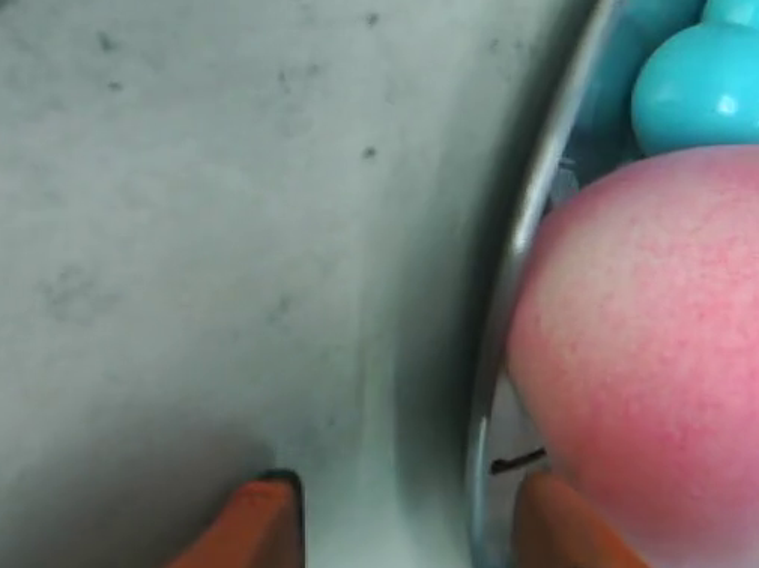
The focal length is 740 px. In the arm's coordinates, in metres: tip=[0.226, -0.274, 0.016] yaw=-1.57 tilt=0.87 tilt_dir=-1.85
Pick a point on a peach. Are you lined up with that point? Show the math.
Peach: at (693, 346)
Where the gripper would land if lowered vertically: (328, 465)
Gap right in the image ≈ 0.031 m
Gap up in the image ≈ 0.030 m
Image right, in the arm's axes = (cos(yaw), sin(yaw)) = (cos(-1.57), sin(-1.57)) = (0.001, -1.000)
Image up, in the arm's axes = (-sin(yaw), cos(yaw)) = (1.000, 0.001)
Move = gap right * image right + gap up * image up = 0.031 * (0.001, -1.000) + 0.030 * (1.000, 0.001) = (0.030, -0.031) m
Goal = tip + move = (0.226, -0.274) + (0.030, -0.031) = (0.256, -0.305) m
Length of the move = sqrt(0.030^2 + (-0.031)^2) = 0.043 m
Lined up (within 0.02 m)? 0.043 >= 0.02, so no
